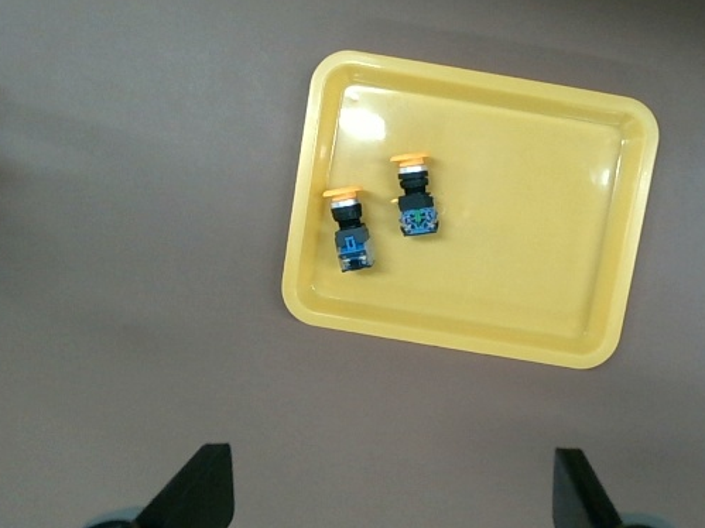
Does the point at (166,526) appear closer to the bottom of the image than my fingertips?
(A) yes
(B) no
(A) yes
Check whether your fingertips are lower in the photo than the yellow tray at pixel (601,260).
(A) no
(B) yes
(B) yes
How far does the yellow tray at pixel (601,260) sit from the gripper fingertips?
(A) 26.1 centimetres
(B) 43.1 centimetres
(B) 43.1 centimetres
